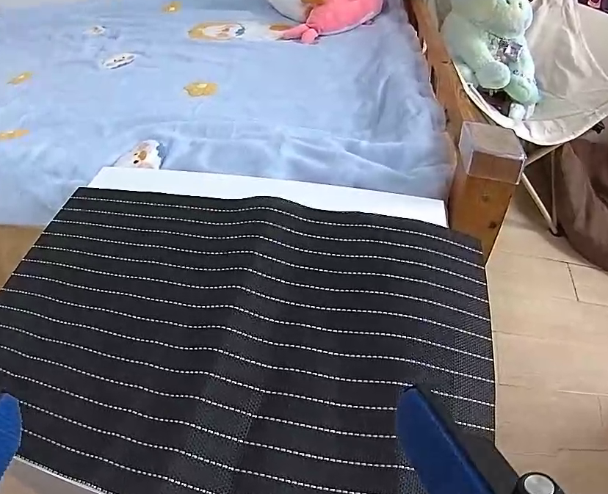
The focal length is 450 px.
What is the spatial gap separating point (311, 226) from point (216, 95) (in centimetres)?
48.3

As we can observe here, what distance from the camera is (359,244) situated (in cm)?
40.4

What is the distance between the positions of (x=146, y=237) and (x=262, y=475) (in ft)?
0.81

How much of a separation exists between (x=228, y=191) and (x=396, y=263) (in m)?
0.19

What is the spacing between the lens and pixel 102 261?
1.255ft

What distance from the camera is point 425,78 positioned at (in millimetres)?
737

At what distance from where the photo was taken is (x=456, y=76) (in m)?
0.65

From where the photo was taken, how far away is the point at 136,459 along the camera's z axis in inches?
9.96

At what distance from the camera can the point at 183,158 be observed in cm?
59.9

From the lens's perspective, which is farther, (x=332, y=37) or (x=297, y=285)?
(x=332, y=37)

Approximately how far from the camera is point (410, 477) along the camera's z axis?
0.25 meters

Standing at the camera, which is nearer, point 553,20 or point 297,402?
point 297,402

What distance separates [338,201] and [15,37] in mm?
1465

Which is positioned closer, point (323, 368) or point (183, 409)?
point (183, 409)

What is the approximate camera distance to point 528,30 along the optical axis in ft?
3.49

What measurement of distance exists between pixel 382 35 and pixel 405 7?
30.2cm

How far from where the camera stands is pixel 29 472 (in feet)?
0.89

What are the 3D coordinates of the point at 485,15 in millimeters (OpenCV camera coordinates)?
(468, -551, 938)

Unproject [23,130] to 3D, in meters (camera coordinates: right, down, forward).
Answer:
(-0.500, -0.223, 0.690)

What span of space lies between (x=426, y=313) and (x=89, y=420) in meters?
0.27

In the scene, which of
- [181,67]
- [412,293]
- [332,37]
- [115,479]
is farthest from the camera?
[332,37]

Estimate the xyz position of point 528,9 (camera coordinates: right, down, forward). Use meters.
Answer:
(0.576, -0.562, 0.893)

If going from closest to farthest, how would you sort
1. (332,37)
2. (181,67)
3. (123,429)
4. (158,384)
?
(123,429), (158,384), (181,67), (332,37)
